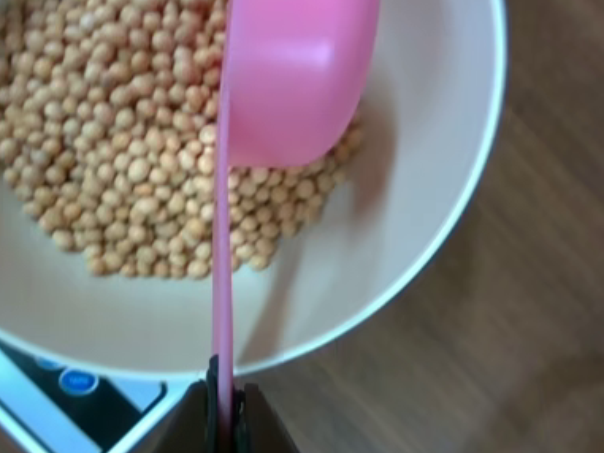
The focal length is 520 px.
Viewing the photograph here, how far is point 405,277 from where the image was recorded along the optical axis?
5.15 inches

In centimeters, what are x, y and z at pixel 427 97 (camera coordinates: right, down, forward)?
(3.7, -3.9, 16.0)

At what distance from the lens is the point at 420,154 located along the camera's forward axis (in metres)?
0.156

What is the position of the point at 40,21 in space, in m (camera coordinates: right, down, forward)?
(-0.085, -0.067, 0.156)

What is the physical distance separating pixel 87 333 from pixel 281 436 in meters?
0.077

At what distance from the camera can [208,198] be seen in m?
0.167

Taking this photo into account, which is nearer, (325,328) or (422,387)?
(325,328)

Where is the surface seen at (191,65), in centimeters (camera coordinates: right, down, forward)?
(-3.6, -5.3, 16.4)

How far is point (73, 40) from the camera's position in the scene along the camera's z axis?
0.155m

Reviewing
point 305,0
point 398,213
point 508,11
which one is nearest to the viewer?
point 305,0

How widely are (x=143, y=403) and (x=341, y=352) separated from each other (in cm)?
8.8

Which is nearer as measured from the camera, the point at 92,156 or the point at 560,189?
the point at 92,156

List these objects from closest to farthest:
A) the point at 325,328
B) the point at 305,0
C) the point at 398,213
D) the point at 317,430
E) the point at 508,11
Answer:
the point at 305,0, the point at 325,328, the point at 398,213, the point at 317,430, the point at 508,11

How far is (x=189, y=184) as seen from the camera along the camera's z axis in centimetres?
16.5

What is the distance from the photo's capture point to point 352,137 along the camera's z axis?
0.599 feet

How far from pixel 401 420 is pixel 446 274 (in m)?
0.068

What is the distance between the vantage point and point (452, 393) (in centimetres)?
24.2

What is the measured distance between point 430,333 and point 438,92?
0.405ft

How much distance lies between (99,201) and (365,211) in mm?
86

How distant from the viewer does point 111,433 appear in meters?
0.197

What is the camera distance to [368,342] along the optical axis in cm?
23.6

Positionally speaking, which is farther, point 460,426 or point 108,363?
point 460,426

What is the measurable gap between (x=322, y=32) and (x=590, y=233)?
0.667ft
